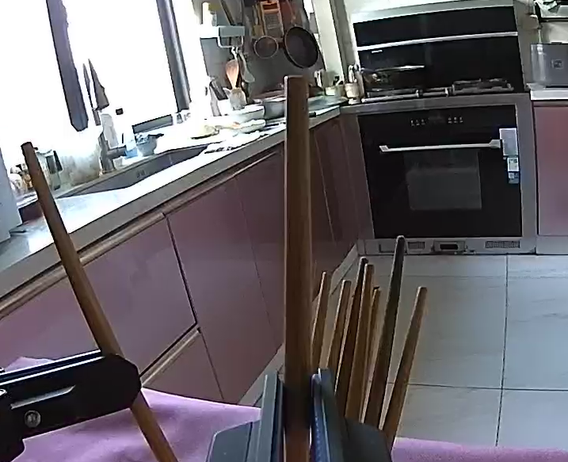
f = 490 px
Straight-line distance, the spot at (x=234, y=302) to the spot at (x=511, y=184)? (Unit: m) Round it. 1.4
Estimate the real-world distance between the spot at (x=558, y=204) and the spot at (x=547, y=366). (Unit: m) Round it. 0.9
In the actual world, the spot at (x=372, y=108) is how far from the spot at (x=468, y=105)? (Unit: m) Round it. 0.4
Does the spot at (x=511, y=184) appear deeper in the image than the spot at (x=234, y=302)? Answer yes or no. Yes
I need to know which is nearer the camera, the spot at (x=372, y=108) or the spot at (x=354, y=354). spot at (x=354, y=354)
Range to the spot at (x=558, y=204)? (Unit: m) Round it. 2.0
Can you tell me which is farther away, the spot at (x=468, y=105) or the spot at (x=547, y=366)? spot at (x=468, y=105)
